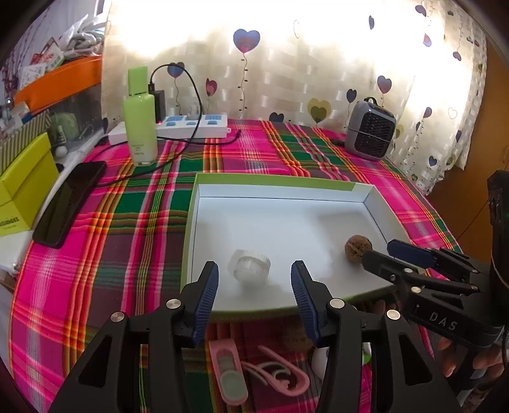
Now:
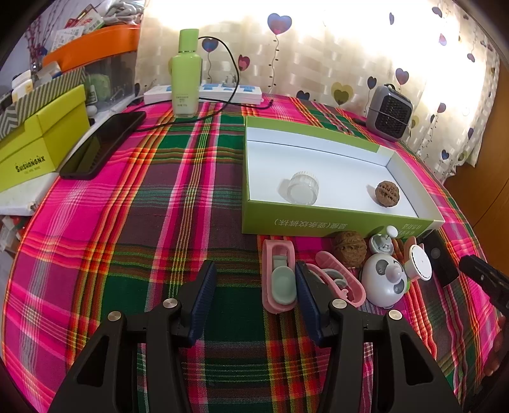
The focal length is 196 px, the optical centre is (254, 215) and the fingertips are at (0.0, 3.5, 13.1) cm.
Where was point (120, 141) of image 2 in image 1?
[81, 202]
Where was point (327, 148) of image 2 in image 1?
[292, 195]
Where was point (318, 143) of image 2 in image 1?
[282, 191]
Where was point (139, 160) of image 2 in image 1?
[98, 229]
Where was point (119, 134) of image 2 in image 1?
[80, 194]
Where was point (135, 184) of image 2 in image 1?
[95, 259]
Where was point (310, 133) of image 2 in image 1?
[272, 183]
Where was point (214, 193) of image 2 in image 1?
[163, 274]
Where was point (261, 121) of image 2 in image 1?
[215, 176]
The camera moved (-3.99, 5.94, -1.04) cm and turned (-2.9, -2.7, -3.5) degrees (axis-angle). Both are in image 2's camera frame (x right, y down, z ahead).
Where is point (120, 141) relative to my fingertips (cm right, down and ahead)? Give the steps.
In image 1: (81, 202)
Lens distortion: too large to triangulate
Estimated depth ≈ 20.2 cm
Right of the camera ≈ -17.8 cm
Down from the camera ≈ -9.9 cm
Offset = (right, down, depth) − fingertips = (-17.8, -9.9, 20.2) − (0.0, 3.5, 13.1) = (-17.8, -13.4, 7.1) cm
Between the fingers? no
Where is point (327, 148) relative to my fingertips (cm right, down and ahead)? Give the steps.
In image 1: (292, 195)
Lens distortion: too large to triangulate
Estimated depth ≈ 24.6 cm
Right of the camera ≈ 10.1 cm
Down from the camera ≈ -9.3 cm
Offset = (right, down, depth) − fingertips = (10.1, -9.3, 24.6) − (0.0, 3.5, 13.1) = (10.1, -12.8, 11.5) cm
Between the fingers? no
